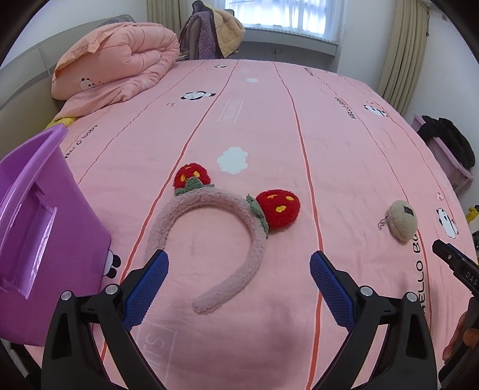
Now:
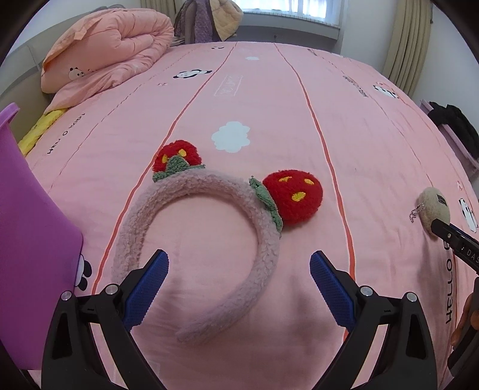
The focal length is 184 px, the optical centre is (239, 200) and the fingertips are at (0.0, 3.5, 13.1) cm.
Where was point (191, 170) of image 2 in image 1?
[204, 188]
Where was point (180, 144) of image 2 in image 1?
[194, 166]
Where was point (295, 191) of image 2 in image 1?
[278, 205]
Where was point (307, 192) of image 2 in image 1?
[287, 205]
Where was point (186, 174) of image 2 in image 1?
[200, 191]
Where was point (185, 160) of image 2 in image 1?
[200, 180]
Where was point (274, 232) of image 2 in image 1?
[262, 232]
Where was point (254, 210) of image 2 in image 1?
[249, 218]
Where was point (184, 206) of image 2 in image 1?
[198, 214]
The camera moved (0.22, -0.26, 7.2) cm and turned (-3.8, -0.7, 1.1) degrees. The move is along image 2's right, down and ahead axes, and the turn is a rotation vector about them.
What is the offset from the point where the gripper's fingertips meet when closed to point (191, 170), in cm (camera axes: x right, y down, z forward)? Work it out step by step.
Match in image 1: (204, 188)
Lens distortion: small
Corrected for the turn = (204, 188) rotated by (3.8, 0.7, -1.1) degrees = (206, 176)
Disparity in x = 206 − 191 = 15 px
Pixels from centre = 206 − 239 = -33 px
Depth = (focal length × move right − pixels from centre × move ahead) / disparity = (184 × 0.22 − (-33) × 7.2) / 15 = (40.48 − (-237.6)) / 15 = 278.08 / 15 = 18.5 cm
Right of the camera ≈ -5.0 cm
Down from the camera ≈ -3.1 cm
Offset = (right, down, depth) − fingertips = (-5.0, -3.1, 18.5) − (0.0, 3.5, 13.1) = (-5.0, -6.6, 5.4) cm
Would the fingertips close on that exact spot? no
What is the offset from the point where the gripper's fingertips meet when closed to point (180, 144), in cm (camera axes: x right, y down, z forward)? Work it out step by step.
Match in image 1: (194, 166)
Lens distortion: too large to triangulate
Depth by eye ≈ 20.4 cm
Right of the camera ≈ -7.1 cm
Down from the camera ≈ -6.8 cm
Offset = (right, down, depth) − fingertips = (-7.1, -6.8, 20.4) − (0.0, 3.5, 13.1) = (-7.1, -10.3, 7.3) cm
Would the fingertips close on that exact spot? no
